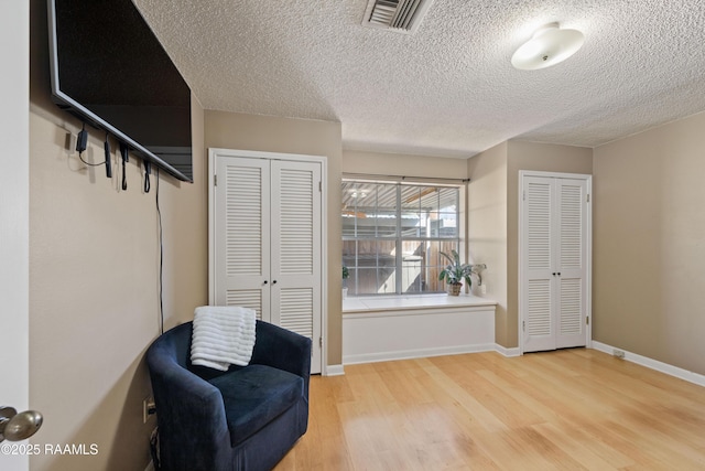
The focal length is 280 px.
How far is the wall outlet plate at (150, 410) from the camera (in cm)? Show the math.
Edge pixels: (146, 398), (146, 422)
Physical span ≈ 13.0 cm
Span in the image = 422 − 398 = 24 px
Distance from the camera = focal length × physical span ÷ span in the image = 280 × 13.0 ÷ 24 = 151.7 cm
